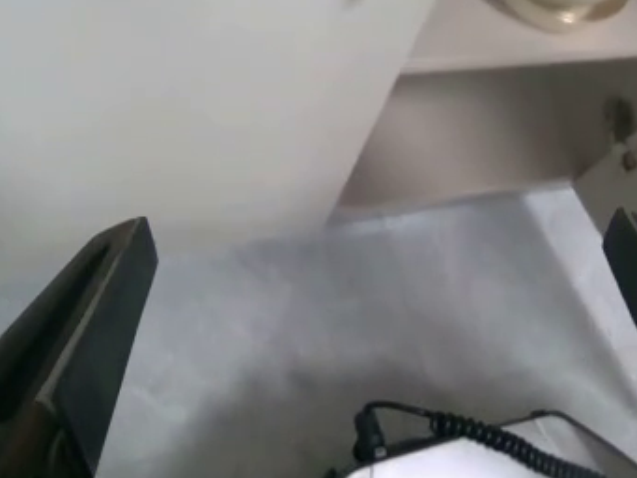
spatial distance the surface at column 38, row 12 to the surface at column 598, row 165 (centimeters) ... 69
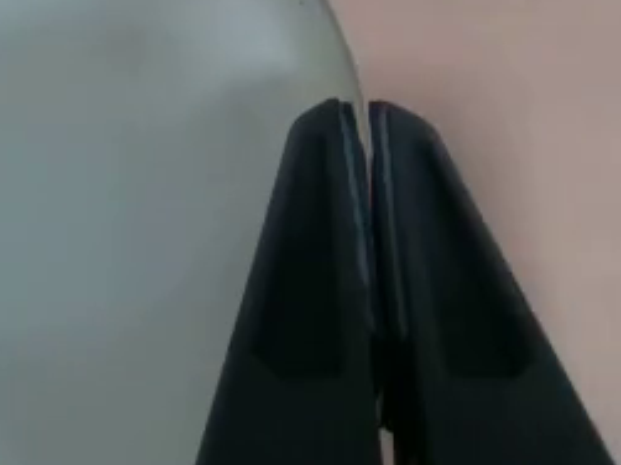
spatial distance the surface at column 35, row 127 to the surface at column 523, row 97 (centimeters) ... 11
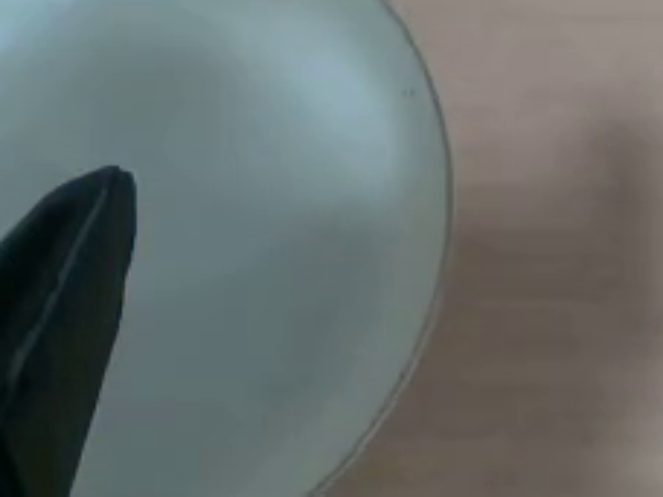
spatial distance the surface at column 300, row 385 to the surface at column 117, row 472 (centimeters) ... 4
